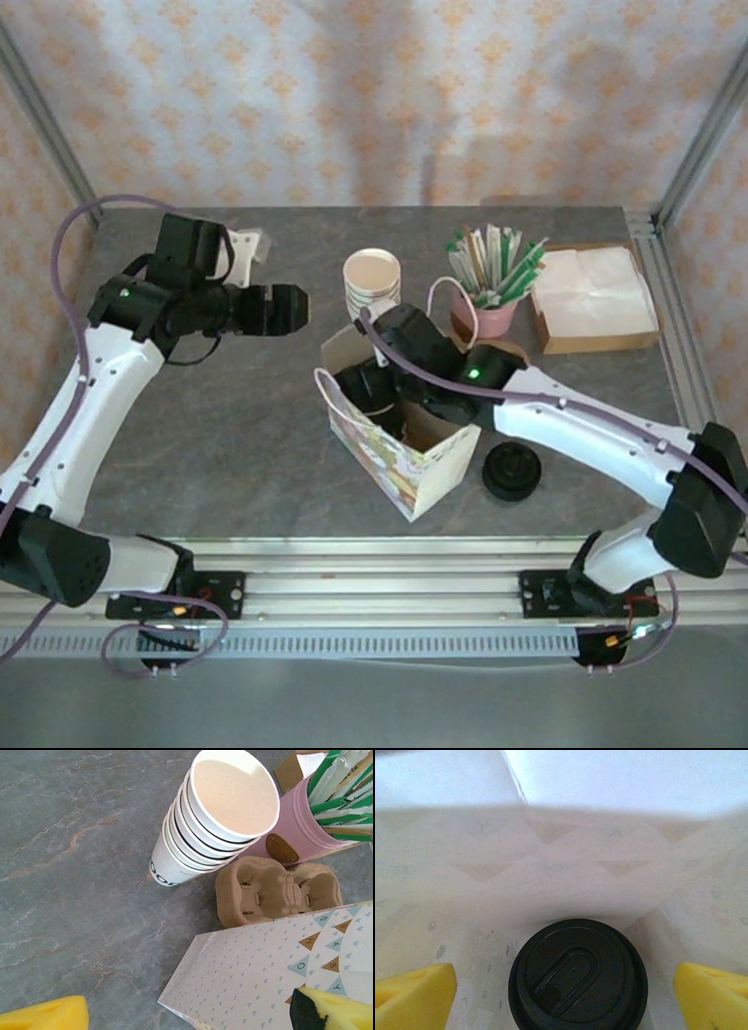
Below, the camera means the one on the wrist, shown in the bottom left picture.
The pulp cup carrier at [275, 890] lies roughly 32.2 cm from the fingertips.
